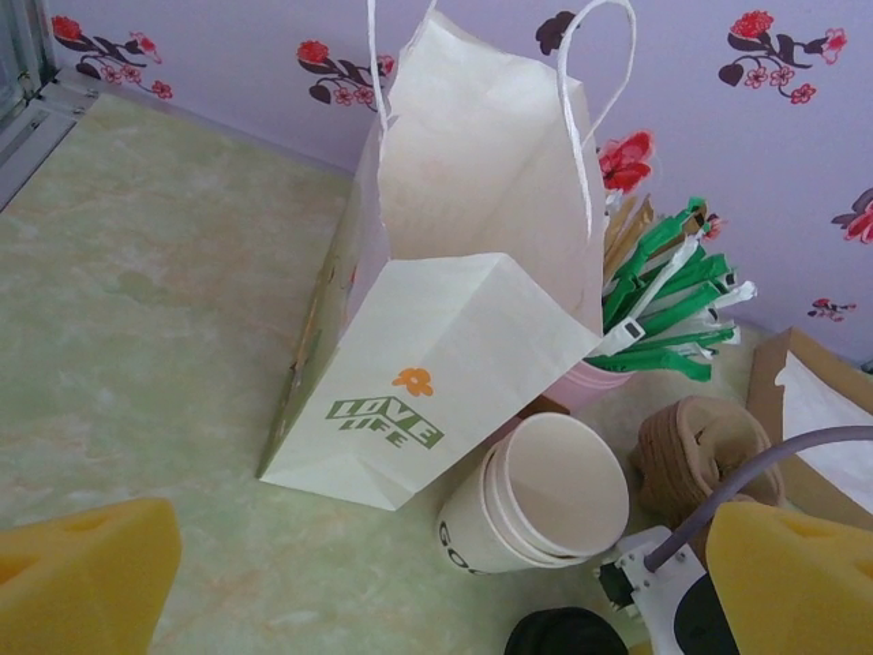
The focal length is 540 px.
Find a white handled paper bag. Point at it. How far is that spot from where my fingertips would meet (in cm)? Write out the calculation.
Where the fingertips would meet: pixel (442, 494), depth ~ 9.5 cm
White handled paper bag: pixel (456, 300), depth ~ 24.2 cm
Forward = object depth - fingertip depth = 24.2 - 9.5 = 14.7 cm
Right of the fingertips ~ 0.8 cm
Down from the fingertips ~ -4.2 cm
Total distance = sqrt(forward**2 + right**2 + down**2) = sqrt(14.7**2 + 0.8**2 + (-4.2)**2) = 15.3 cm
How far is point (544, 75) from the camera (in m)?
0.334
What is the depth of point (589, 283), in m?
0.246
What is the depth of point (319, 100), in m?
0.565
